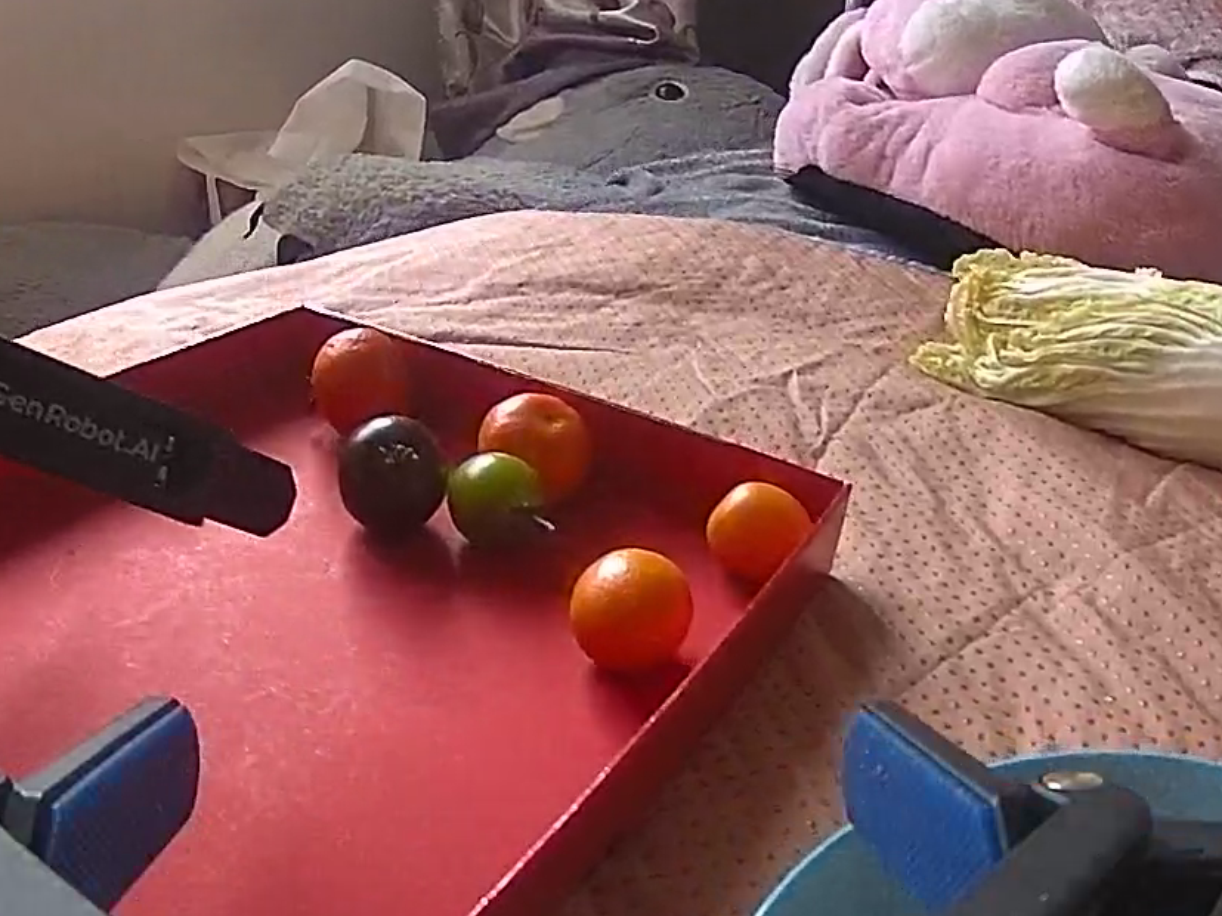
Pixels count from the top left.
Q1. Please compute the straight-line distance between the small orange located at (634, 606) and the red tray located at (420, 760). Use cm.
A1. Approximately 7.0 centimetres.

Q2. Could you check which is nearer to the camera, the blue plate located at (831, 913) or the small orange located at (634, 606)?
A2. The blue plate.

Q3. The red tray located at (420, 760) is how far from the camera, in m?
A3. Approximately 0.266 metres.

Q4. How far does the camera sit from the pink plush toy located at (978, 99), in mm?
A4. Approximately 605 millimetres.

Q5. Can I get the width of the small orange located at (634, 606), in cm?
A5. Approximately 3.3 centimetres.

